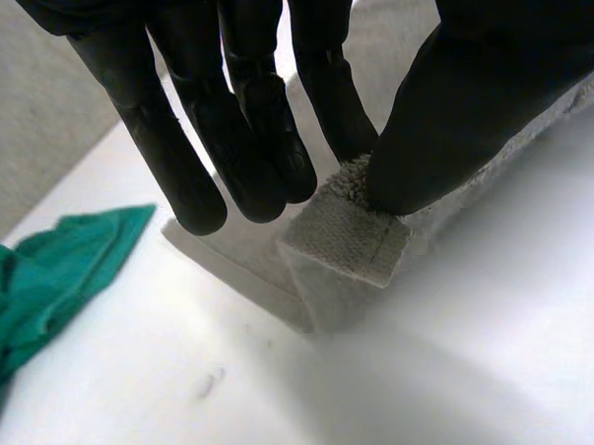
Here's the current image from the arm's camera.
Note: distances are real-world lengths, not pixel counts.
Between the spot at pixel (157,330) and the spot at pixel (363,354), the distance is one hundred eighty-three millimetres.
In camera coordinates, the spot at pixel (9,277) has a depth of four hundred four millimetres.
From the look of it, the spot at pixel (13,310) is three hundred sixty-two millimetres from the camera.
